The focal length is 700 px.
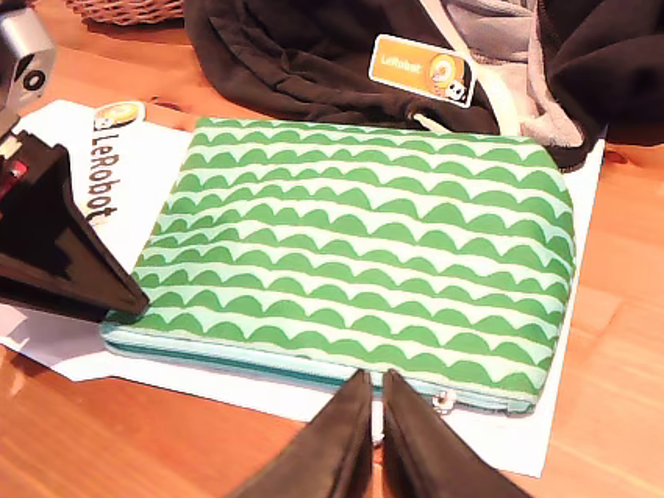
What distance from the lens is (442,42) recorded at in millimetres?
532

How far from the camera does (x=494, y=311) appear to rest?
0.309 metres

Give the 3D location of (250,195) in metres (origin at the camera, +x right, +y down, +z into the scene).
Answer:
(-0.042, -0.028, 0.371)

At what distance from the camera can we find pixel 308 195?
35.9 cm

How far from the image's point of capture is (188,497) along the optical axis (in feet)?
0.940

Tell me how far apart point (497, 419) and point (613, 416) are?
0.047 m

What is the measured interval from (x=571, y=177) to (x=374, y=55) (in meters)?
0.208

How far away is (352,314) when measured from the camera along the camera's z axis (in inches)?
12.56

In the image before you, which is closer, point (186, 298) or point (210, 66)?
point (186, 298)

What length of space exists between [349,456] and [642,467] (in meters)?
0.215

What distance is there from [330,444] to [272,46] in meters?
0.516

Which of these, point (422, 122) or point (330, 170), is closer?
point (330, 170)

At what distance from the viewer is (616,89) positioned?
0.422 metres

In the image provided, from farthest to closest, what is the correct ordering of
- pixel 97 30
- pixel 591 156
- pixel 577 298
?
pixel 97 30 > pixel 591 156 > pixel 577 298

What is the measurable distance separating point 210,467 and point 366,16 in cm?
40.2

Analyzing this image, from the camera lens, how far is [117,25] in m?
0.744

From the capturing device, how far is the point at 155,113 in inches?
22.41

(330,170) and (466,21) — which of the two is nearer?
(330,170)

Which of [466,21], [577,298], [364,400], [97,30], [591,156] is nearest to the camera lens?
[364,400]

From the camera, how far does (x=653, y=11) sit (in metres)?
0.429

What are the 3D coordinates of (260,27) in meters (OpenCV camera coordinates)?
(-0.059, -0.183, 0.585)

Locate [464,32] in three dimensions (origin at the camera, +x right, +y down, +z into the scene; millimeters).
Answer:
(100, -164, 529)
